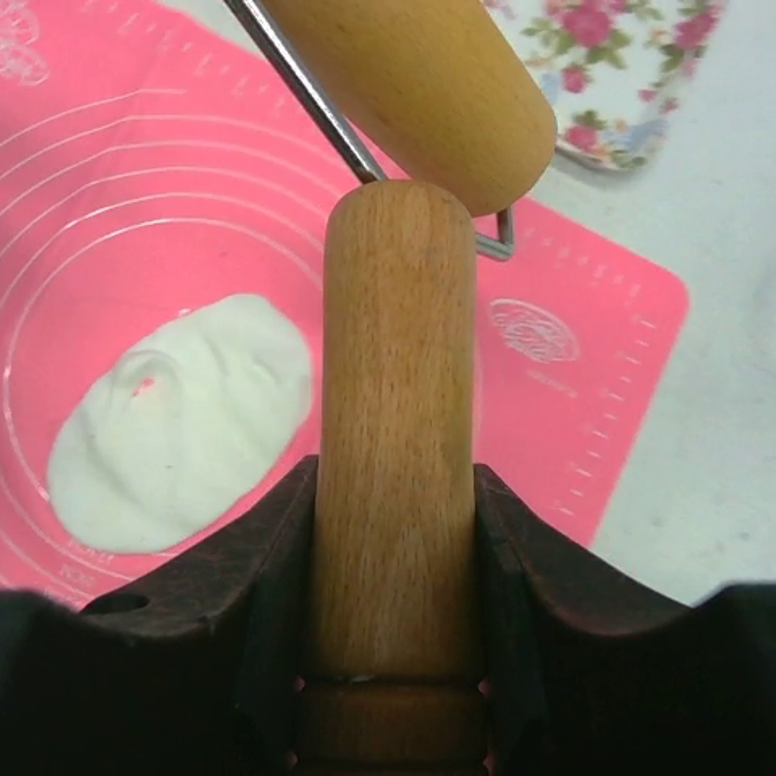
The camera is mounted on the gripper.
Operator: To make the wooden roller @ (390, 702)'s bounding box enclose the dough @ (181, 427) as well, do you extend it on the left or right side?
Robot: left
Operator: After rotating the image a quarter turn to the left, would the wooden roller @ (390, 702) sit above or below the dough @ (181, 427)?
Robot: above
Operator: Would the wooden roller @ (390, 702) take up more of the picture if it were relocated to the dough @ (181, 427)'s position?
Robot: no
Operator: Considering only the wooden roller @ (390, 702) and the dough @ (181, 427), is the wooden roller @ (390, 702) in the background or the foreground?
Robot: the foreground
